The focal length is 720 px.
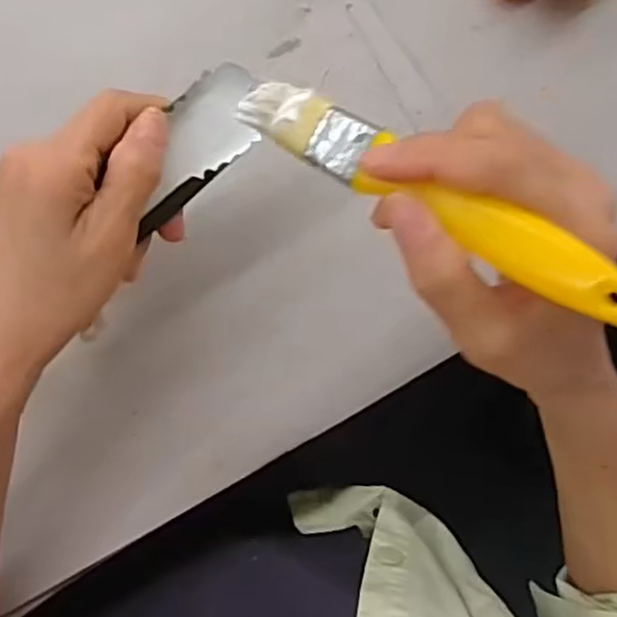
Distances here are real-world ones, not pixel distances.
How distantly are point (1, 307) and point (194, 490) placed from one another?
150mm

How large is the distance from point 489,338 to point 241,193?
0.606ft

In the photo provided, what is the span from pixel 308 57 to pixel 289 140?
0.516ft

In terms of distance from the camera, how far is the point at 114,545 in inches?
14.96

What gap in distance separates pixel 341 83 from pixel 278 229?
0.300 ft

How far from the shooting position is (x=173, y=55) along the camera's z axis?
1.331 ft

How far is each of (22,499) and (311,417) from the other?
6.14 inches

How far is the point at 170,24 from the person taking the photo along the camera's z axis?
1.340 feet

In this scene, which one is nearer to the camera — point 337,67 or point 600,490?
point 600,490

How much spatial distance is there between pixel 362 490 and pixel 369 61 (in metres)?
0.298

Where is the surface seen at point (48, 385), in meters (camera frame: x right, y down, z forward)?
(-0.136, 0.041, 0.383)

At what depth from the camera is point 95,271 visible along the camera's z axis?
29.1 centimetres

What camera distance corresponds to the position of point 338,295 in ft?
1.287

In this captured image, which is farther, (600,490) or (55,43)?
(55,43)

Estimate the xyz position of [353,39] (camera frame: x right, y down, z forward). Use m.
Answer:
(0.026, -0.151, 0.405)

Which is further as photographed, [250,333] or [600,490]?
[250,333]

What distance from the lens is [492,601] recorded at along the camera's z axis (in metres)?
0.370

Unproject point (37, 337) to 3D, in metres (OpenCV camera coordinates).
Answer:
(-0.107, 0.012, 0.287)

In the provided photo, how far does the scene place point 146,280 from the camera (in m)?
0.383

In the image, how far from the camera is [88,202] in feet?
0.946

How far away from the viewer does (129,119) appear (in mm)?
299
